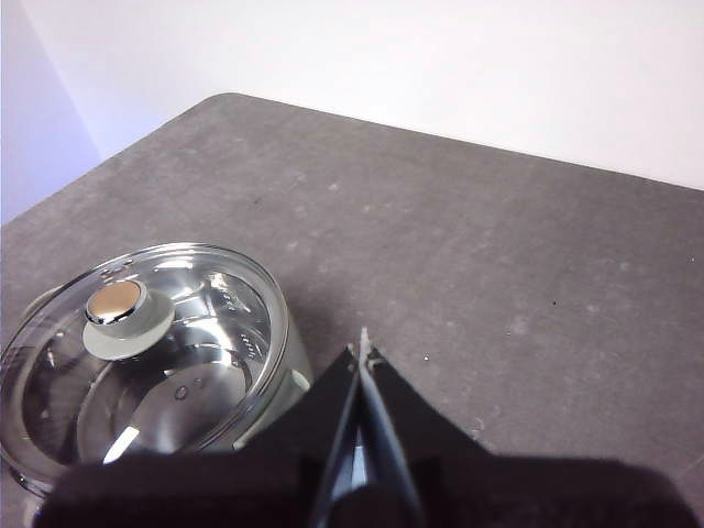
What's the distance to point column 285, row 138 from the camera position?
89.9 cm
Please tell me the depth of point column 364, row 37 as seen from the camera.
81.7 cm
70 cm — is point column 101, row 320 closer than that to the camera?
Yes
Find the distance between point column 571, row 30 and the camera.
65.0 cm
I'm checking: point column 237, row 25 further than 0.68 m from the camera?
Yes
